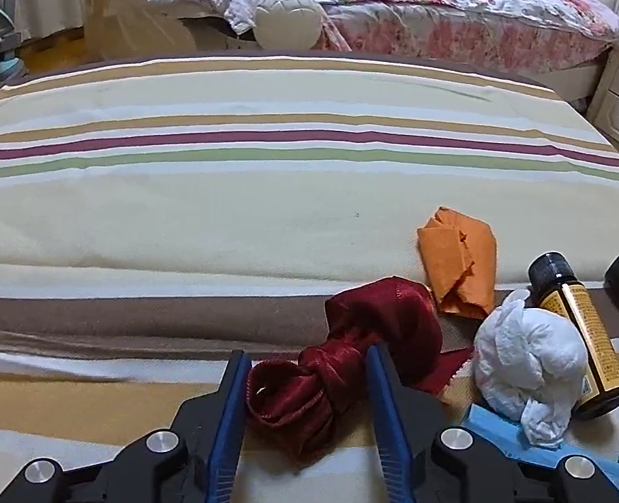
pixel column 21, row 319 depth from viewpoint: 14 cm.
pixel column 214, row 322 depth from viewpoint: 15 cm.
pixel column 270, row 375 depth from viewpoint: 12 cm.
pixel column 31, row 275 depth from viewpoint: 15 cm.
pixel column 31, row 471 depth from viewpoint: 6 cm.
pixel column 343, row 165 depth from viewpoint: 22 cm.
